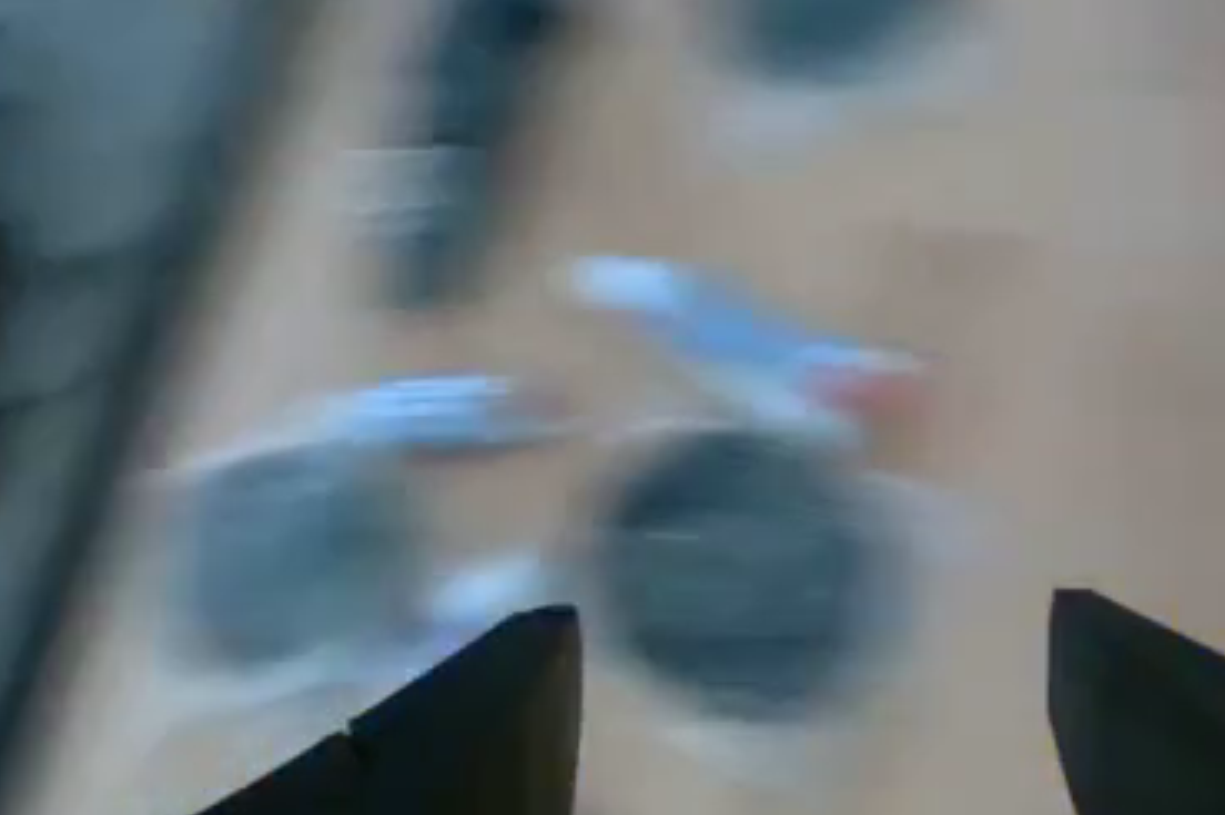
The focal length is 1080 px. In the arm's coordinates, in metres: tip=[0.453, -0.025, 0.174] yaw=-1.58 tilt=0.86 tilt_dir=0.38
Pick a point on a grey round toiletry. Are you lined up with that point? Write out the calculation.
Grey round toiletry: at (740, 543)
Going straight down, the gripper lands at: (1052, 801)
Offset right in the picture ≈ -0.080 m
Offset up in the picture ≈ 0.076 m
Picture right, in the arm's axes = (cos(yaw), sin(yaw)) = (cos(-1.58), sin(-1.58)) = (-0.009, -1.000)
Picture up, in the arm's axes = (-sin(yaw), cos(yaw)) = (1.000, -0.009)
Move = offset right × picture right + offset up × picture up = -0.080 × (-0.009, -1.000) + 0.076 × (1.000, -0.009) = (0.077, 0.079) m
Goal = tip + move = (0.453, -0.025) + (0.077, 0.079) = (0.530, 0.054) m
Distance to move = √(0.077² + 0.079²) = 0.110 m
Lined up (within 0.02 m)? 0.110 ≥ 0.02, so no
